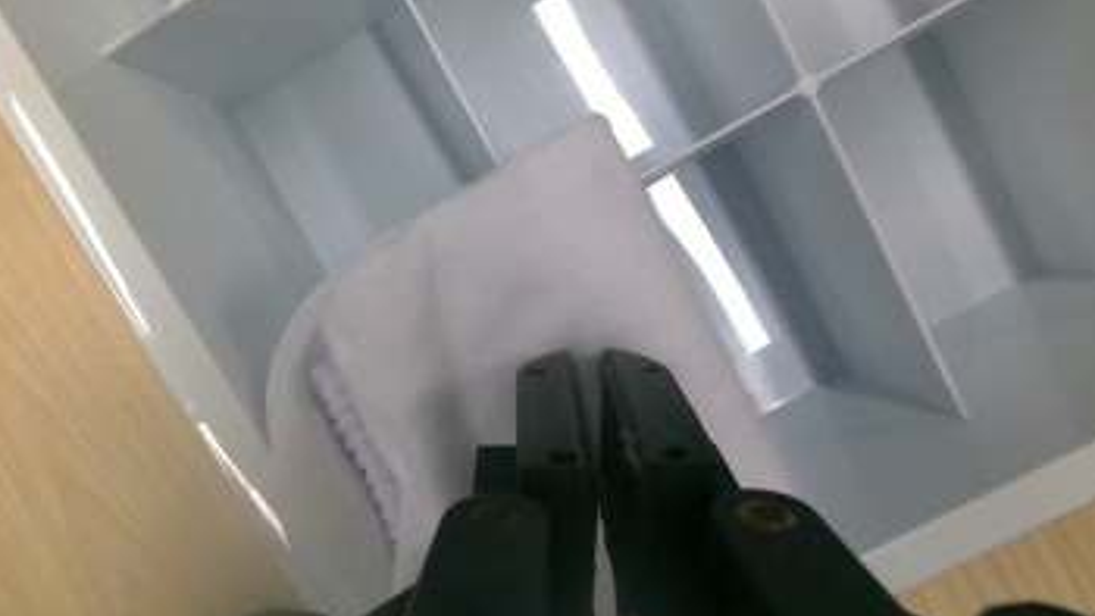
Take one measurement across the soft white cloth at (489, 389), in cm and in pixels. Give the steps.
Actual span ≈ 7.6 cm
Opposite edges: (290, 481), (694, 296)
Apparent span = √((694 − 290)² + (481 − 296)²) = 444 px
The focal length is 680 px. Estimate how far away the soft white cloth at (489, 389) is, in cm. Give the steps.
Distance from the camera = focal length × actual span / apparent span = 680 × 7.6 / 444 = 11.6 cm
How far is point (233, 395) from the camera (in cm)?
11.4
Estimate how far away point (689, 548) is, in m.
0.077
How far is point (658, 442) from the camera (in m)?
0.079
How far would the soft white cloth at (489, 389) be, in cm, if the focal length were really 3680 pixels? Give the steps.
Distance from the camera = focal length × actual span / apparent span = 3680 × 7.6 / 444 = 63.0 cm
